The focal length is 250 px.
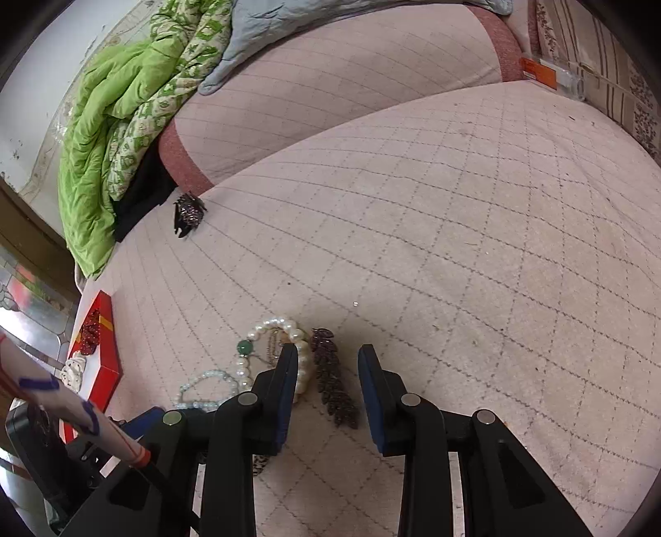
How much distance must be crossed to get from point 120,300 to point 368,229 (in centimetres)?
45.3

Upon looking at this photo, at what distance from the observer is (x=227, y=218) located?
314 millimetres

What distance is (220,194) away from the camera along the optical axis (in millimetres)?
377

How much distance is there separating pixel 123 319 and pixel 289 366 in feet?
1.279

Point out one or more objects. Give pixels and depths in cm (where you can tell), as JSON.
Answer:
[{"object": "leaf hair clip", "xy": [334, 384], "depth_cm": 14.6}, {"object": "green blanket", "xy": [108, 136]}, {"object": "pearl bracelet", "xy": [296, 334]}]

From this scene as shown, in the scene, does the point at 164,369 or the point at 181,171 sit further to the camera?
the point at 181,171

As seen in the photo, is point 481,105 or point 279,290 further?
point 481,105

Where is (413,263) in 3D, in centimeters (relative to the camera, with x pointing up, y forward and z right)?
(1.6, 17.4, 6.2)

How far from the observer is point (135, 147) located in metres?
0.361

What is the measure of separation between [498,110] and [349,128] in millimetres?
223

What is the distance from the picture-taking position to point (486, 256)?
151 mm

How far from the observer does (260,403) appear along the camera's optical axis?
76mm

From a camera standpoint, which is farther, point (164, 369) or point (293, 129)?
point (293, 129)

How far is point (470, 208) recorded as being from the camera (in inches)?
6.87

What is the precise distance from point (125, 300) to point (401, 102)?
59.6cm

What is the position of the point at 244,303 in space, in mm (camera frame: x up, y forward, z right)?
(-16, 220, -74)

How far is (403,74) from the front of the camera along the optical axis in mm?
300

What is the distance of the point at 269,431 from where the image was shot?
6.6 centimetres
